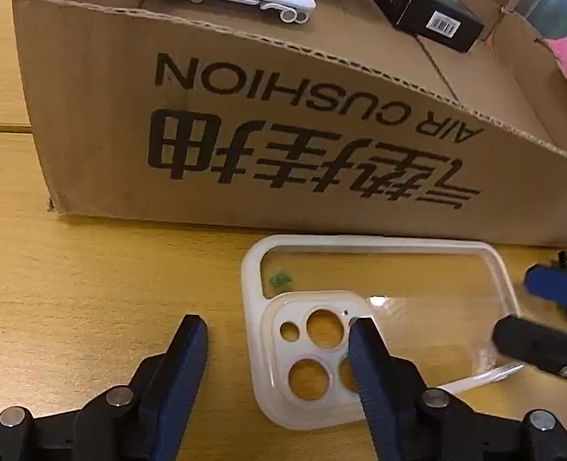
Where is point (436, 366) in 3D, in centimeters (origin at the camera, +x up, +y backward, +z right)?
(-5.8, -14.1, 6.4)

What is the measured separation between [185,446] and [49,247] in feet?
0.270

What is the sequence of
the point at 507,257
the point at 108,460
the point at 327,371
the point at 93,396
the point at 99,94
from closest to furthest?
the point at 108,460 → the point at 99,94 → the point at 93,396 → the point at 327,371 → the point at 507,257

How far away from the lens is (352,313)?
0.442 ft

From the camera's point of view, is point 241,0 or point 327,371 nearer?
point 327,371

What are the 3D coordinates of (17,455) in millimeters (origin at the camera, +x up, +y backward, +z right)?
(-45, -50, -53)

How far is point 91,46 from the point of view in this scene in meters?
0.064

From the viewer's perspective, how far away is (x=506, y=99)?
1.048 ft

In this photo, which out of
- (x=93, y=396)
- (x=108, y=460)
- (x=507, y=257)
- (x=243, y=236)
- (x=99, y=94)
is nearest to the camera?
(x=108, y=460)

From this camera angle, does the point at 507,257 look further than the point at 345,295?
Yes

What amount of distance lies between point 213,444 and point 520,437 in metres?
0.088

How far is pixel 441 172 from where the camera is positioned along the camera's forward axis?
117 millimetres

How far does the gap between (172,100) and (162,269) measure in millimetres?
66

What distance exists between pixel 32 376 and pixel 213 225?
87 millimetres

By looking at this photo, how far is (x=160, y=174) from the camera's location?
0.105 m

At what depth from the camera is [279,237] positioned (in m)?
0.142

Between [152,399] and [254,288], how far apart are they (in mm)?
61

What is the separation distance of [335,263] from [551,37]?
1.084m

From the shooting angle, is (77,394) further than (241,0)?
No

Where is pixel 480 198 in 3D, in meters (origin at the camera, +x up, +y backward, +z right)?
(0.013, -0.137, 0.081)

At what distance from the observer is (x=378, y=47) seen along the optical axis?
26.2cm

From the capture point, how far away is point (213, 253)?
0.136 m

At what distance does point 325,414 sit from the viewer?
114 millimetres
